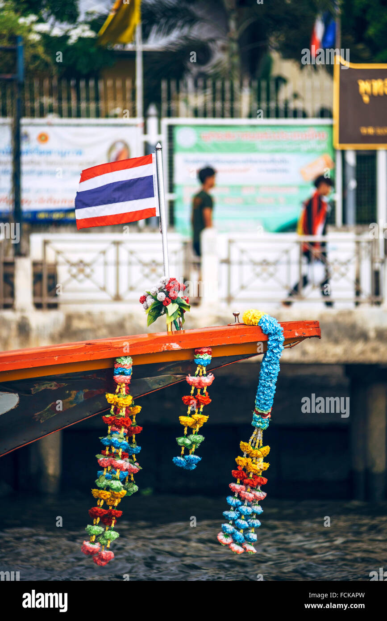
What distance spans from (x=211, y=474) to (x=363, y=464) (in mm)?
2603

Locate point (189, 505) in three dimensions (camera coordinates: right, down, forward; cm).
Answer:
(-7, 311, 1216)

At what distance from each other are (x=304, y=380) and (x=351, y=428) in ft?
4.47

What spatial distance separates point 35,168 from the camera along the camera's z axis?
12.4m

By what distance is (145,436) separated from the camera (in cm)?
1302

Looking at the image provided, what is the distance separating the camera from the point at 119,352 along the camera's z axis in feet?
20.9

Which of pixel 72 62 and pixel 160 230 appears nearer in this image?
pixel 160 230

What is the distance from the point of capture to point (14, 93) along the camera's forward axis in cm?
1114

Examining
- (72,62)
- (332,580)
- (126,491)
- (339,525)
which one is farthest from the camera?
(72,62)

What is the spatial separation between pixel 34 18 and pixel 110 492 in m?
11.3

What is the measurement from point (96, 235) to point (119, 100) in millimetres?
3147

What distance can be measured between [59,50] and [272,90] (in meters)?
4.28

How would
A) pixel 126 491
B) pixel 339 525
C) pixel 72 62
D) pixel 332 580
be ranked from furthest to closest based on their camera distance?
pixel 72 62 → pixel 339 525 → pixel 332 580 → pixel 126 491

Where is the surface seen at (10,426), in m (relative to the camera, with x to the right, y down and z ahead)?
(-1.65, 1.04, 6.86)

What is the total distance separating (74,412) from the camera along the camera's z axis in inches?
267

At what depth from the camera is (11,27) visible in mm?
14312

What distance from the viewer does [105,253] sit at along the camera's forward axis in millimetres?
10383

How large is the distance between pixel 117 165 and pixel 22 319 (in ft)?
12.3

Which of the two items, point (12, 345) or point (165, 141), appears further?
point (165, 141)

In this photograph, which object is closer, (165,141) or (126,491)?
(126,491)

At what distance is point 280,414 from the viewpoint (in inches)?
511

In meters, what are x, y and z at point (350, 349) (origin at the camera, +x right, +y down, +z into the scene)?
(2.09, 0.52, 10.17)

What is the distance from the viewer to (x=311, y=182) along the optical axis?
12.4 metres
